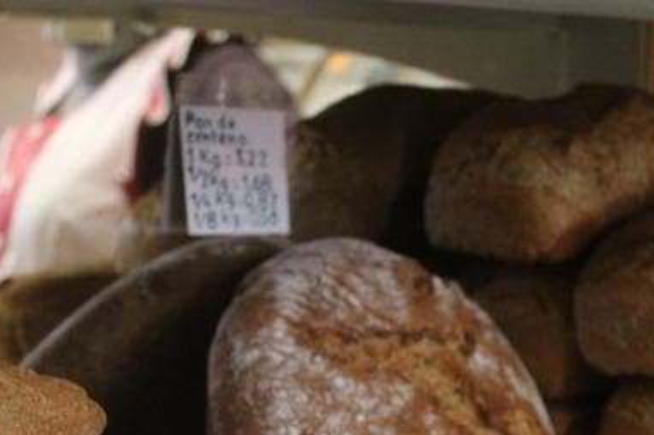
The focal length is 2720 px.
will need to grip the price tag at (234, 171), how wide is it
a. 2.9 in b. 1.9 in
a.

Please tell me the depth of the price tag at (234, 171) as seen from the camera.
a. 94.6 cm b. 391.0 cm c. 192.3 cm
c.

